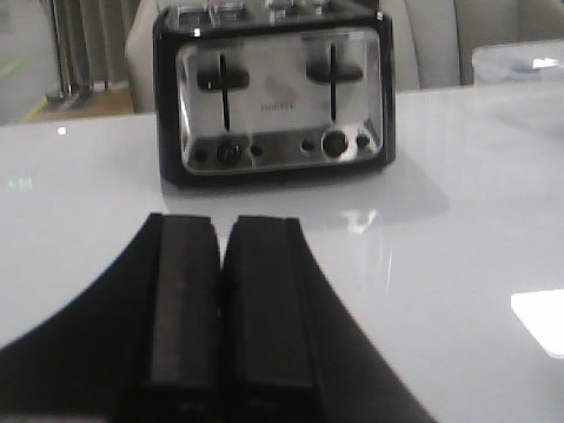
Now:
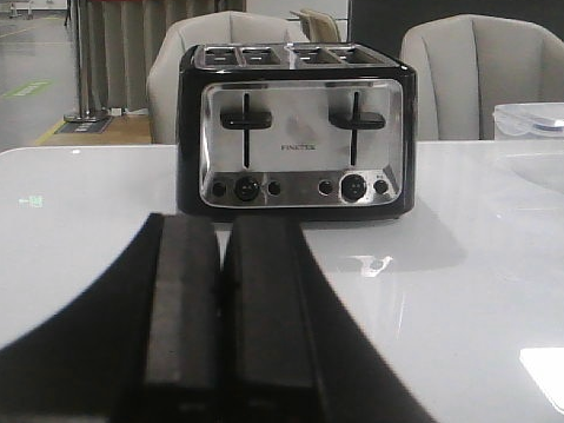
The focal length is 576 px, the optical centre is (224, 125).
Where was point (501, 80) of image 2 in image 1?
[479, 24]
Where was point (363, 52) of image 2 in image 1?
[338, 3]
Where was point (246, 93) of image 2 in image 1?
[222, 54]
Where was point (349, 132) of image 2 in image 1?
[327, 87]
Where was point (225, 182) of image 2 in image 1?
[206, 147]
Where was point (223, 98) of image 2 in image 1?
[198, 61]
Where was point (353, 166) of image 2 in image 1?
[334, 122]
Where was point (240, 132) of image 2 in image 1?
[218, 95]
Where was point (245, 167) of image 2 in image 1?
[226, 131]
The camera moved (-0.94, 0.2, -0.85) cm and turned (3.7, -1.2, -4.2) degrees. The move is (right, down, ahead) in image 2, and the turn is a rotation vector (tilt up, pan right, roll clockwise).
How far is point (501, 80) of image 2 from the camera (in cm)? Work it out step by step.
In image 1: (479, 24)
Lens distortion: small
Without the rotation = (479, 24) rotated by (-3.7, 1.2, 4.2) degrees = (497, 80)
Disparity in x = 497 - 501 = -4 px, too small to triangulate
Depth by eye: about 137.1 cm
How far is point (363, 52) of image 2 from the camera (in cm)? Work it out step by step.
In image 1: (338, 3)
Lens distortion: small
Without the rotation = (338, 3) rotated by (-3.7, 1.2, 4.2) degrees = (356, 50)
Disparity in x = 356 - 363 = -7 px, too small to triangulate
Depth by eye: about 69.0 cm
